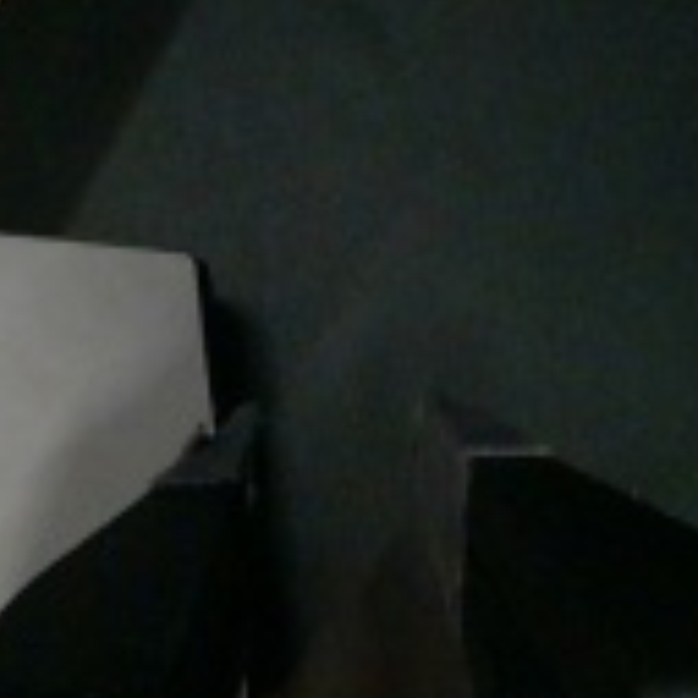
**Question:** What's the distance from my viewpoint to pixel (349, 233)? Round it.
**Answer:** 18cm.

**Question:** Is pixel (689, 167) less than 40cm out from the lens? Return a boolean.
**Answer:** True

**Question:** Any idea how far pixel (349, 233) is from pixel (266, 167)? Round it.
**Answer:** 2cm.

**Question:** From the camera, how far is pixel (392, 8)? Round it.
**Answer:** 19cm.

